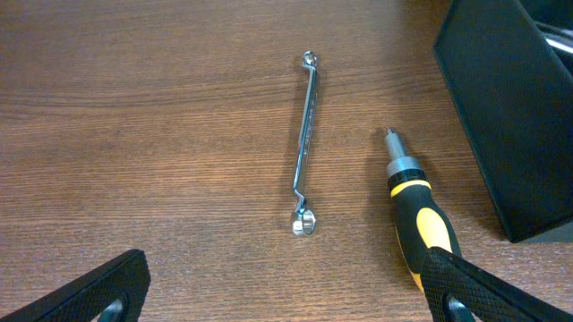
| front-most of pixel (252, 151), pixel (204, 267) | pixel (204, 267) |
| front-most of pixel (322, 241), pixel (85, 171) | pixel (322, 241) |
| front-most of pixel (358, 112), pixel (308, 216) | pixel (308, 216) |
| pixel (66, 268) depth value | 192 mm |
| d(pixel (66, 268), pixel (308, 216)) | 166 mm |
